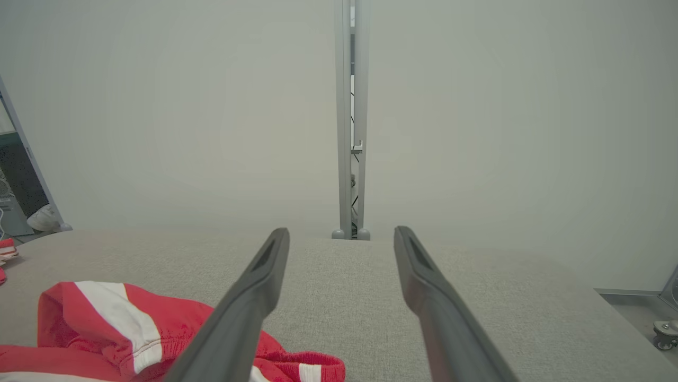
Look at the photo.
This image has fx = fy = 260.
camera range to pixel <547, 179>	66.0 centimetres.
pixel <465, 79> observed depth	59.6 centimetres.
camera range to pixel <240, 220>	80.5 centimetres.
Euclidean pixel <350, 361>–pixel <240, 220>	64.7 centimetres.
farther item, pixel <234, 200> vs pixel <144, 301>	Pixel <234, 200>.
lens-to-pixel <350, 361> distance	25.1 centimetres.
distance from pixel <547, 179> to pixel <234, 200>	85.8 centimetres.
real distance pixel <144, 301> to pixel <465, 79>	70.8 centimetres.
